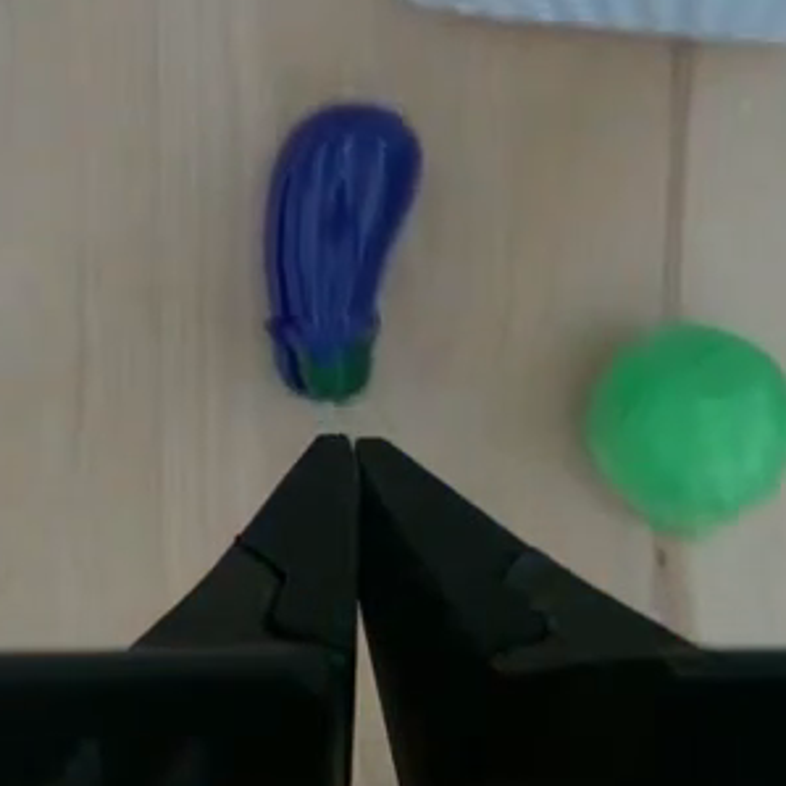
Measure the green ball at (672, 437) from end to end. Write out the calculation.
Physical span ≈ 5.1 cm
Edges: (605, 478), (783, 371)
Span in pixels = √((783 − 605)² + (478 − 371)²) = 208 px
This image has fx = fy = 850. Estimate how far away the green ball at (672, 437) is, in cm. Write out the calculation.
Distance from the camera = focal length × physical span / span in pixels = 850 × 5.1 / 208 = 20.8 cm
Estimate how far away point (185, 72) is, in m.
0.214
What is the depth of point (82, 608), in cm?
22.3
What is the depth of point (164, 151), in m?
0.215
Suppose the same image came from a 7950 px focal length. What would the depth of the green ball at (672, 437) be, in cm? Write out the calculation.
Distance from the camera = focal length × physical span / span in pixels = 7950 × 5.1 / 208 = 194.9 cm
